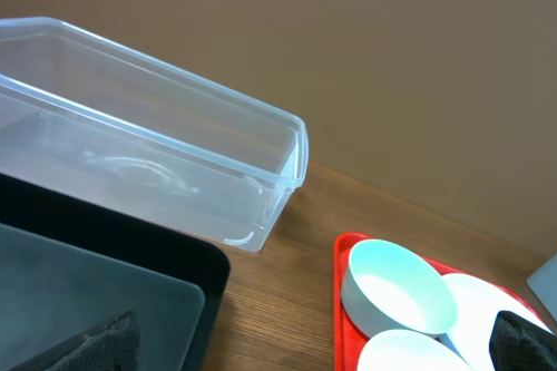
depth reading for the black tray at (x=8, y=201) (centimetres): 26.7
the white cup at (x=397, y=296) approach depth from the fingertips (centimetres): 23.7
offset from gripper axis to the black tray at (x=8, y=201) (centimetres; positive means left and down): 23.2, 4.5
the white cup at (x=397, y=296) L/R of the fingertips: right
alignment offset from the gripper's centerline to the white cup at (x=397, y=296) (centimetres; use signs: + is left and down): -8.5, 19.4
